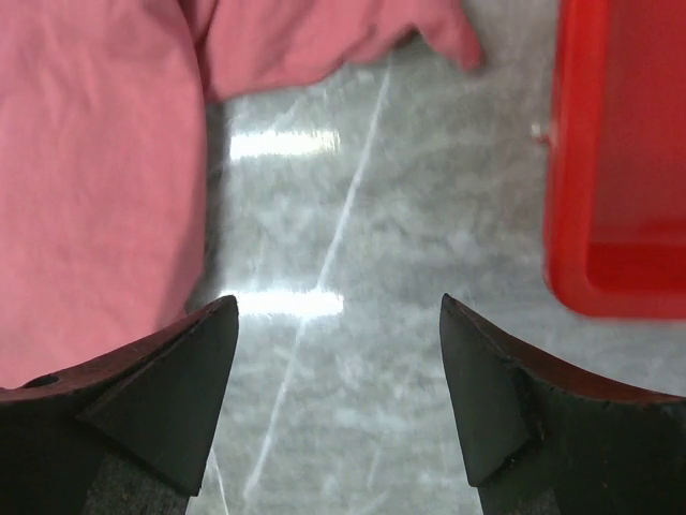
[INFO] remaining stroke from the fingertips to the red cloth at (105,88): 15.5 cm.
[INFO] the red cloth at (105,88) left/right of gripper: Left.
